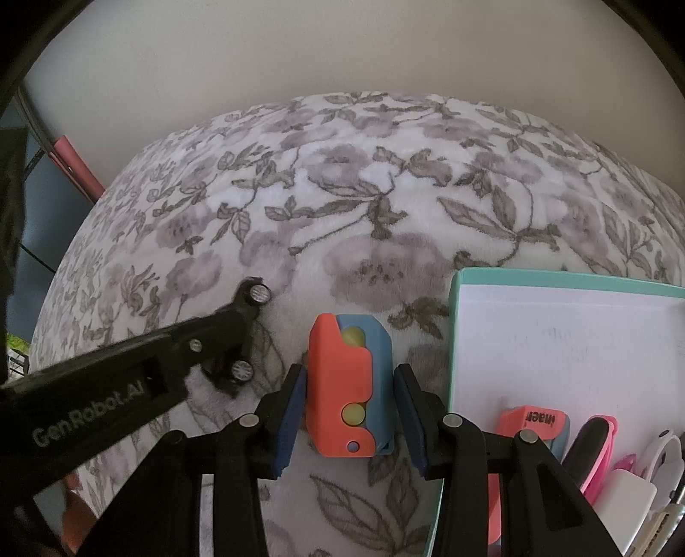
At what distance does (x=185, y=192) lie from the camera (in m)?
0.263

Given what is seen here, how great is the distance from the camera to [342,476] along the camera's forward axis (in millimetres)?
114

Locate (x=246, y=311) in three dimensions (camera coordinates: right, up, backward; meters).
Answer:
(-0.054, -0.005, -0.136)

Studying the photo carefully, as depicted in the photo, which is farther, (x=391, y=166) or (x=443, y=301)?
(x=391, y=166)

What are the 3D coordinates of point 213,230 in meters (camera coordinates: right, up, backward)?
(-0.122, 0.065, -0.212)

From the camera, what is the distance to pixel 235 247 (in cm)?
19.5

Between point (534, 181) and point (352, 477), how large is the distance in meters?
0.254

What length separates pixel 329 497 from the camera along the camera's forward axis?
0.360 feet

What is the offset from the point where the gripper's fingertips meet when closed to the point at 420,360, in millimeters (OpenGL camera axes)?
(37, 6, -3)

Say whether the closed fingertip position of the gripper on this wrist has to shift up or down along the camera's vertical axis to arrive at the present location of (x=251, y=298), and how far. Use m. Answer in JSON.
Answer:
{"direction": "up", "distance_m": 0.039}

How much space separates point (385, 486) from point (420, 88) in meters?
0.445

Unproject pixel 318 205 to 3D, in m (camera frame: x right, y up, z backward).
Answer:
(-0.022, 0.075, -0.194)

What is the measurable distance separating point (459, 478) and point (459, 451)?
1.0cm

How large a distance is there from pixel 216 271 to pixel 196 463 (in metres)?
0.158

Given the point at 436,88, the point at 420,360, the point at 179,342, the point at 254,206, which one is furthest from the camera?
the point at 436,88

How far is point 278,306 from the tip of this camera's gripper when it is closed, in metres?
0.065

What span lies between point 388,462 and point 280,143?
1.037 feet

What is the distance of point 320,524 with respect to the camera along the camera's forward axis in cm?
10.3

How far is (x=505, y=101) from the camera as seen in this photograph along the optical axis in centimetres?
24.1

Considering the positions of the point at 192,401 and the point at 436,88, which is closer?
the point at 192,401

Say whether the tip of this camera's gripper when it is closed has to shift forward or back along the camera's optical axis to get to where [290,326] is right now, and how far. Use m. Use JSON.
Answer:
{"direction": "forward", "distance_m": 0.027}

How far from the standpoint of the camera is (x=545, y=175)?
0.168m

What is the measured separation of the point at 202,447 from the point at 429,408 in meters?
0.079

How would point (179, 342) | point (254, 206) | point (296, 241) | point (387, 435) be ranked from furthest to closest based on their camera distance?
point (254, 206) > point (296, 241) > point (387, 435) > point (179, 342)

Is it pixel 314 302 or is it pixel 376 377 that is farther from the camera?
pixel 314 302

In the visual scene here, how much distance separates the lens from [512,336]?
0.404ft

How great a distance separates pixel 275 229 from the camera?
193mm
